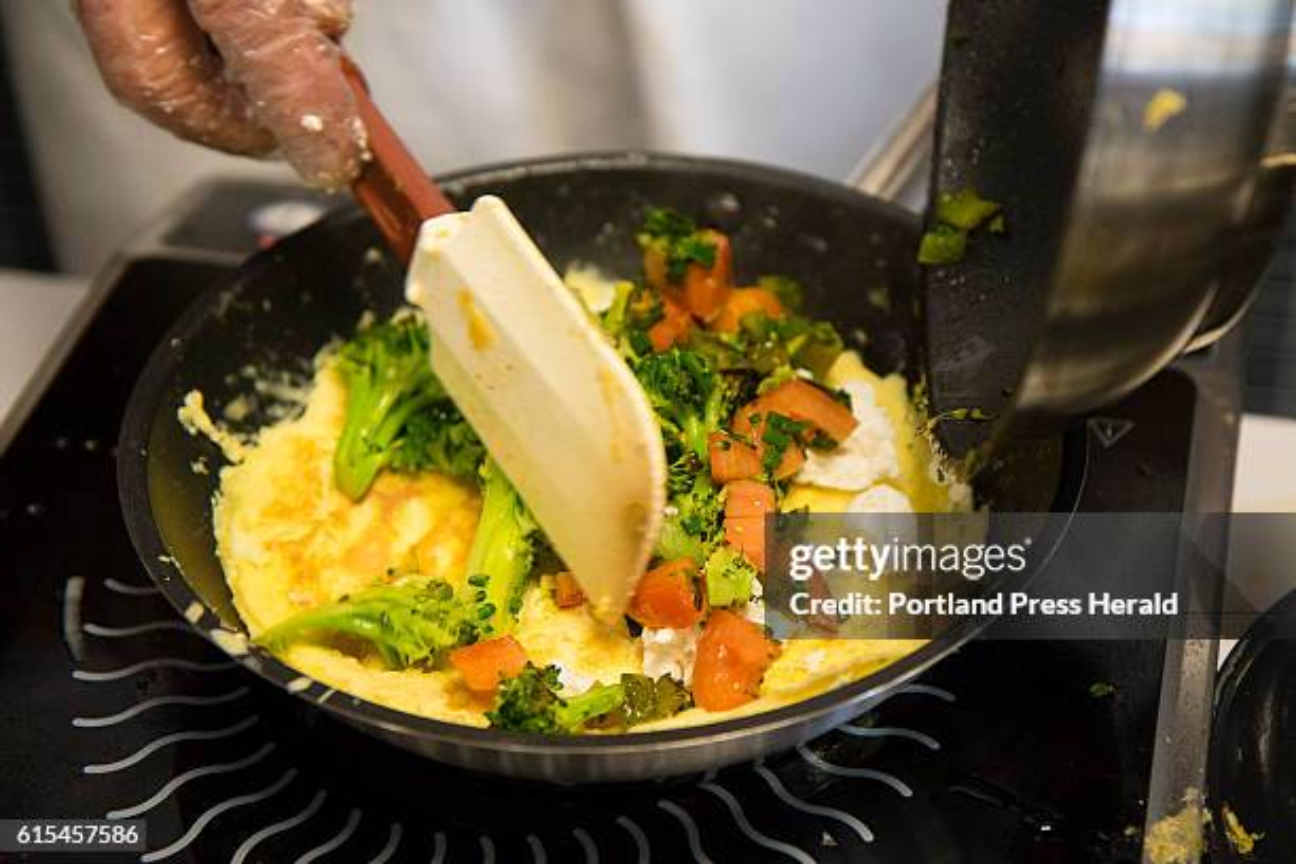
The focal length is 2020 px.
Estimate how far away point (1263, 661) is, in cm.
51.0
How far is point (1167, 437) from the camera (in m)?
0.580
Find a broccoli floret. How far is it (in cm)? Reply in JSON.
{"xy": [388, 621], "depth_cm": 50.1}
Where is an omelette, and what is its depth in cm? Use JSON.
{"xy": [551, 621], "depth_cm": 52.8}
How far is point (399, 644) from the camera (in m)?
0.499
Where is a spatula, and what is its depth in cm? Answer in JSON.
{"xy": [526, 369], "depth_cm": 50.0}
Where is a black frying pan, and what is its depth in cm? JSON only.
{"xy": [568, 231], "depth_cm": 61.5}
